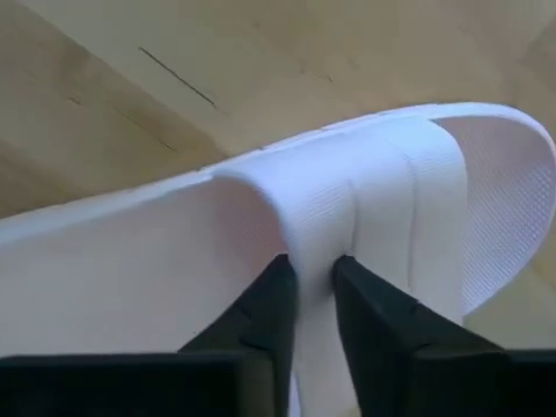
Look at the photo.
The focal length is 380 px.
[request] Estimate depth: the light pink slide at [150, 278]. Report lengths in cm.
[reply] 13.9 centimeters.
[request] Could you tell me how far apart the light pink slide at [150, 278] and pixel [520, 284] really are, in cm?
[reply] 17.0 centimeters.
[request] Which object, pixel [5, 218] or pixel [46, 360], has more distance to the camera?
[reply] Pixel [5, 218].
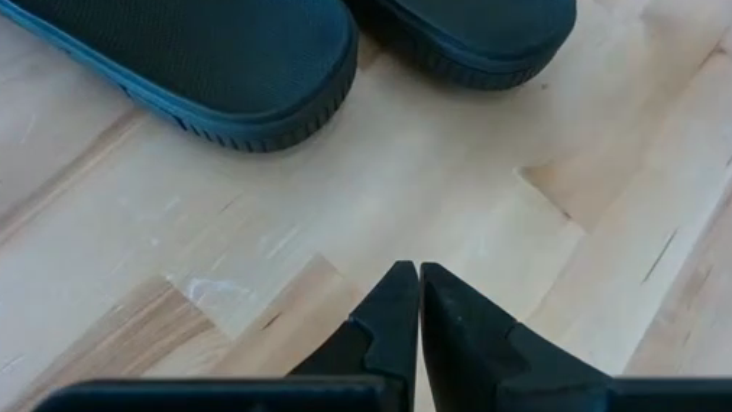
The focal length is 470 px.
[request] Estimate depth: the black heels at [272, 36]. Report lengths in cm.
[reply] 19.1 centimeters.
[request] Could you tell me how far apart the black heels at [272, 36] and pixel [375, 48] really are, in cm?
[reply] 6.1 centimeters.
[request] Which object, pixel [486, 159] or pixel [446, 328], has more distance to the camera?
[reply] Pixel [486, 159].
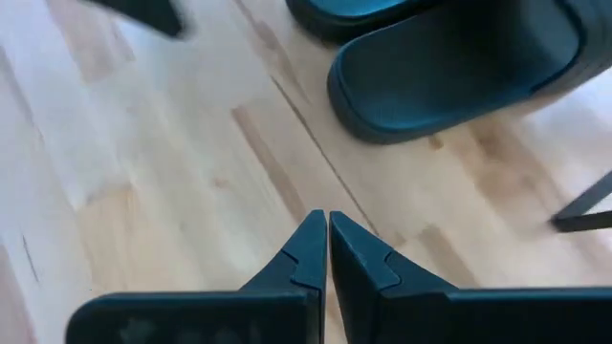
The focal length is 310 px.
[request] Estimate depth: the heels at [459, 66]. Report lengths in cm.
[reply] 23.4 centimeters.
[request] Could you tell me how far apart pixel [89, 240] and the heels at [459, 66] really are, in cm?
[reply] 29.4 centimeters.
